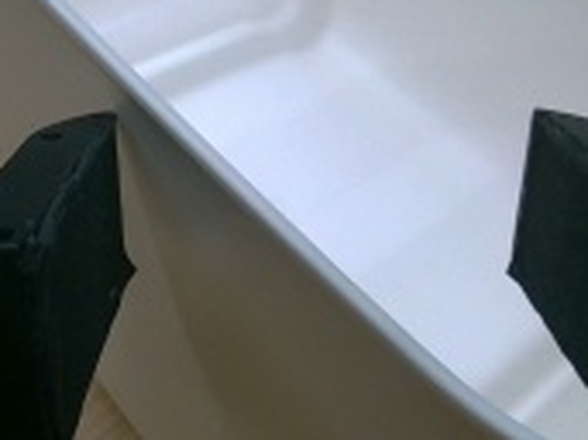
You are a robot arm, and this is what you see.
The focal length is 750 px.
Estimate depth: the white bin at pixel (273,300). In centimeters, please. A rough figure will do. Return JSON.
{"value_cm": 10}
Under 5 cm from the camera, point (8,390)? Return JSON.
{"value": false}
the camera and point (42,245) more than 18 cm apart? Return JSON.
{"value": false}
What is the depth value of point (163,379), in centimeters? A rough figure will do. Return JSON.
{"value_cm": 16}
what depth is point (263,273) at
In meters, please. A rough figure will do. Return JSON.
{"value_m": 0.10}
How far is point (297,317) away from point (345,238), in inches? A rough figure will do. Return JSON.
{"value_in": 6}
